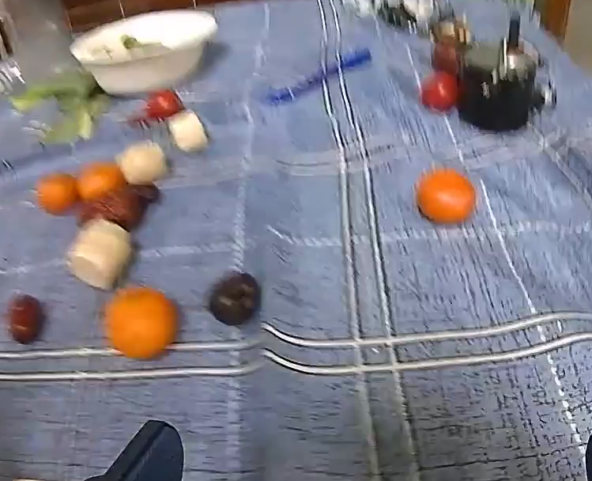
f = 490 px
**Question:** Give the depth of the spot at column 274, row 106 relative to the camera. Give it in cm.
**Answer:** I'd say 40.4 centimetres.

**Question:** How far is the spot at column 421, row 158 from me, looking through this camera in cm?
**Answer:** Approximately 32.1 centimetres.

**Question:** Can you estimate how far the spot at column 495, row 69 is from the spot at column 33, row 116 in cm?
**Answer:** Straight line: 47.8 centimetres.

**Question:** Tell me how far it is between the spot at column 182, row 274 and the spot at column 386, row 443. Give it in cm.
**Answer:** Around 15.1 centimetres.

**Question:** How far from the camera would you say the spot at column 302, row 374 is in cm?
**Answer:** The spot at column 302, row 374 sits about 21.5 centimetres away.

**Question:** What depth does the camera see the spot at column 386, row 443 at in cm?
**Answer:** About 18.4 centimetres.

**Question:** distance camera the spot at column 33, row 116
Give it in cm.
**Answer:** Depth: 48.9 centimetres.

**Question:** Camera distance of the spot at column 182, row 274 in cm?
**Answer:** Approximately 27.5 centimetres.

